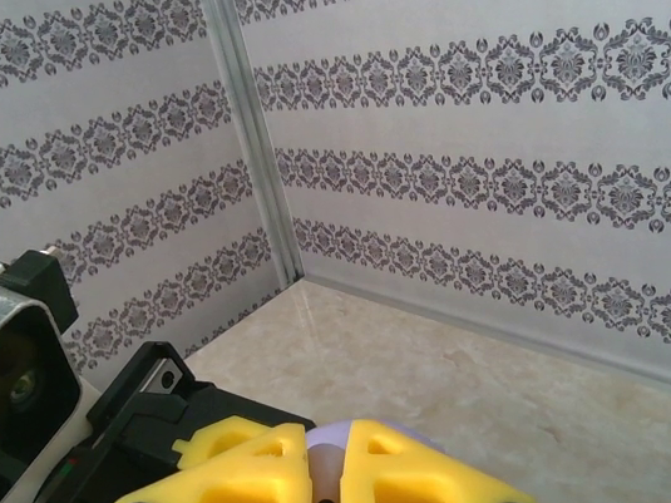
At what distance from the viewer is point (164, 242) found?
788 mm

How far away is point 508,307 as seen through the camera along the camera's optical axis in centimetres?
67.7

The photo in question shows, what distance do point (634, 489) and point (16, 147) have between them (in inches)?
30.70

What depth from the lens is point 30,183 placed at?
63.3cm

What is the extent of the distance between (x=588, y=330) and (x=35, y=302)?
636 millimetres

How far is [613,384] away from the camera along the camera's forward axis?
1.822 ft

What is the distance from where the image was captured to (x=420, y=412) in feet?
1.895

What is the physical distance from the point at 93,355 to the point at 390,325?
17.78 inches

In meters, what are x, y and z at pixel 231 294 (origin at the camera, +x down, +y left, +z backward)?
(0.079, 0.191, -0.901)

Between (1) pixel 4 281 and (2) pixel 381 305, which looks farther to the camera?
(2) pixel 381 305

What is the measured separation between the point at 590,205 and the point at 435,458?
54.1 centimetres

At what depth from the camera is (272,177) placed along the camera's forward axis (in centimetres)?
89.3

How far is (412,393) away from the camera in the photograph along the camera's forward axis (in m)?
0.608

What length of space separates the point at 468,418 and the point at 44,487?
49.7 centimetres

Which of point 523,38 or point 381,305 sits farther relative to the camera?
point 381,305

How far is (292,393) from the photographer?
0.650 meters

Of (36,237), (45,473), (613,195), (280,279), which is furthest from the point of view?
(280,279)

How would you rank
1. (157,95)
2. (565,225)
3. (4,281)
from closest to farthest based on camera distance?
(4,281) → (565,225) → (157,95)

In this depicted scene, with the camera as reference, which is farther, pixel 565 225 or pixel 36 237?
pixel 36 237

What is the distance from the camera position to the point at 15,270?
116 mm

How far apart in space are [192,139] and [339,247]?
304 mm

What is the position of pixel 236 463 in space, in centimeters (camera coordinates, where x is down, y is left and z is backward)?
(3.2, 1.5, -7.4)

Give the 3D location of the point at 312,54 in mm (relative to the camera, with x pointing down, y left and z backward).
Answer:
(-283, 33, -714)
